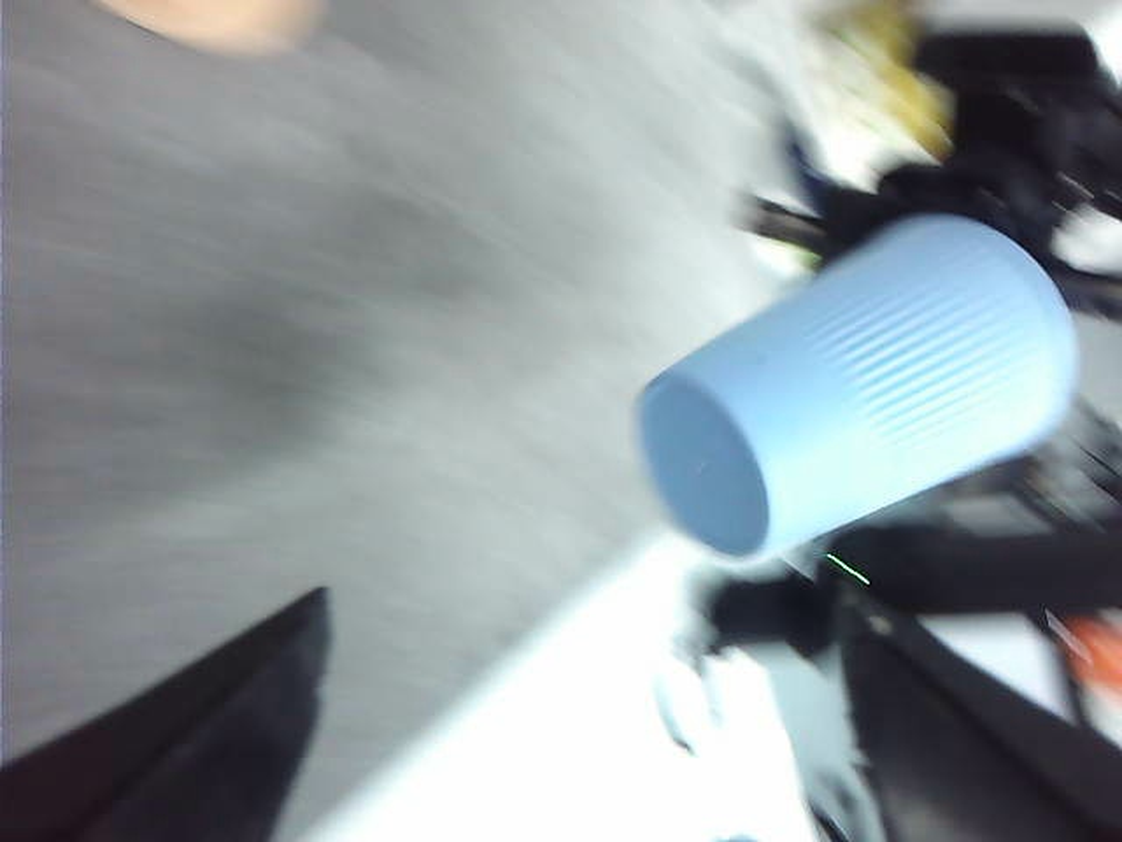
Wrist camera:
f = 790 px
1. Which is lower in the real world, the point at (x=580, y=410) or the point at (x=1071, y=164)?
The point at (x=580, y=410)
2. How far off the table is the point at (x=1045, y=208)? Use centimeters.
25.8 centimeters
